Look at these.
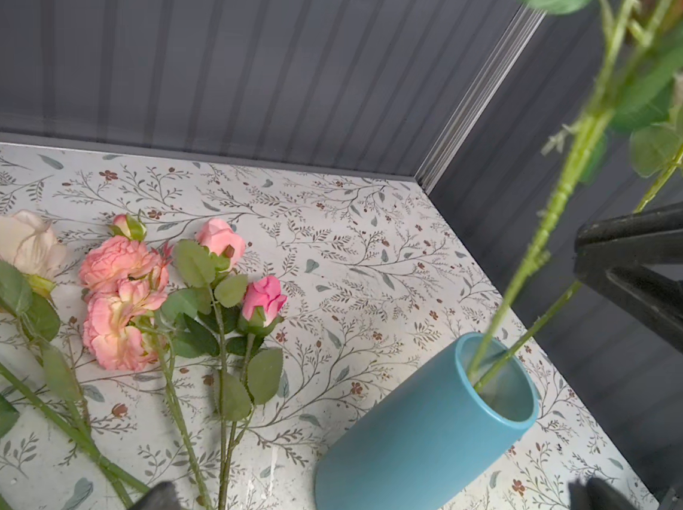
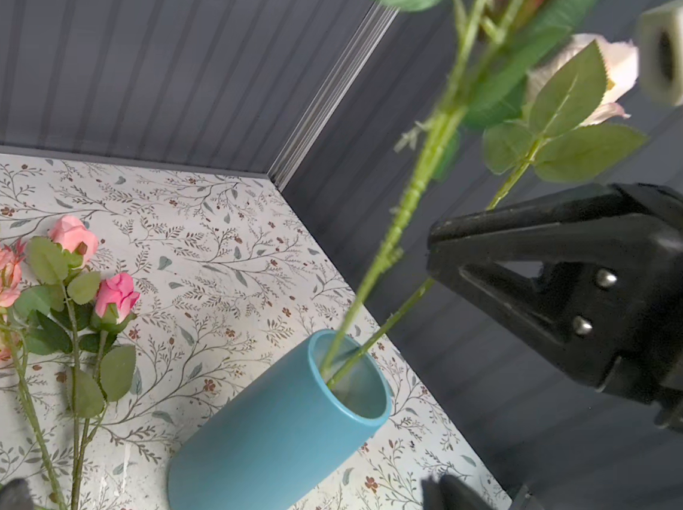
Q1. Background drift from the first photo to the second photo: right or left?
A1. Left

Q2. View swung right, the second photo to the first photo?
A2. No

